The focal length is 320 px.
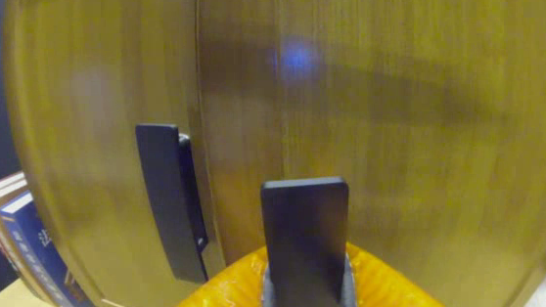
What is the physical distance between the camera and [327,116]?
0.156 m

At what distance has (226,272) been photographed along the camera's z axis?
12.7 centimetres

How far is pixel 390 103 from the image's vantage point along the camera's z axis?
149 mm

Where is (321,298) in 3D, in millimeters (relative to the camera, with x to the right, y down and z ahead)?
(19, 73, 124)

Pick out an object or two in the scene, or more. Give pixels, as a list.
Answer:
- books (25,241)

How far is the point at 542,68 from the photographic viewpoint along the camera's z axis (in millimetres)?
129

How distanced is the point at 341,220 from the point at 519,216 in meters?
0.159

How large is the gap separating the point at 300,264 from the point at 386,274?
0.036 meters

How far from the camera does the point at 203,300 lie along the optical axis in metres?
0.102

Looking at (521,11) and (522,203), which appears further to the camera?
(522,203)

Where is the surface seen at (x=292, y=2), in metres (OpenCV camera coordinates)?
(0.008, -0.086, 0.142)

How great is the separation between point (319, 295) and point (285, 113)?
10.1 centimetres

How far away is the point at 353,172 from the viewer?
0.541 ft

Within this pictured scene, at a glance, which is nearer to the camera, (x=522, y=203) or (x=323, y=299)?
(x=323, y=299)

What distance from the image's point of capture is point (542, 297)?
0.265m

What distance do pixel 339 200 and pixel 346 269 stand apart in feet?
0.120

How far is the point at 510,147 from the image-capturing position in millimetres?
152
